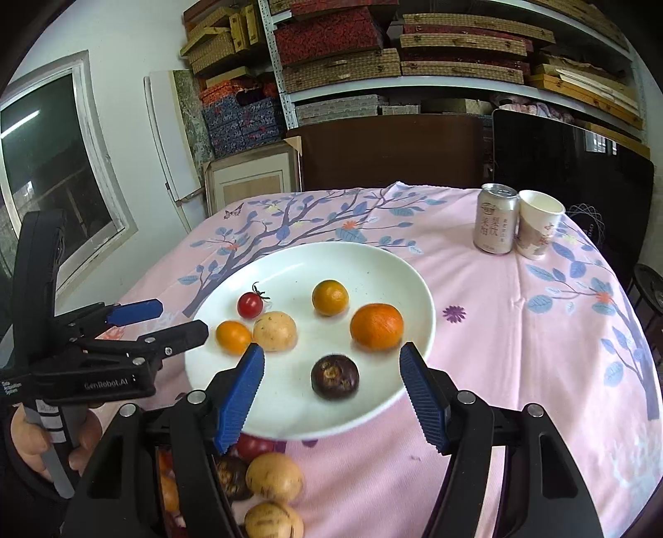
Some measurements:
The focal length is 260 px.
(1) How far from the camera would you say the spot at pixel 262,491 is?
[1] 3.5 cm
[2] 23.0 cm
[3] 12.2 cm
[4] 6.5 cm
Solution: [3] 12.2 cm
(2) camera to the spot at pixel 260,222 distance pls
[1] 34.4 cm
[2] 51.1 cm
Solution: [2] 51.1 cm
(3) How much farther away does the spot at pixel 326,102 sit than the spot at pixel 312,267?
[1] 138.4 cm
[2] 63.6 cm
Solution: [2] 63.6 cm
(4) Find the distance between the spot at pixel 421,102 and the camera.
[1] 89.8 cm
[2] 164.4 cm
Solution: [1] 89.8 cm
(5) Let me know the depth of the spot at pixel 342,159.
[1] 161.5 cm
[2] 106.4 cm
[3] 70.1 cm
Solution: [2] 106.4 cm
(6) Where along the depth axis is the spot at pixel 436,248, counting from the camera?
[1] 65.3 cm
[2] 18.5 cm
[3] 34.7 cm
Solution: [3] 34.7 cm
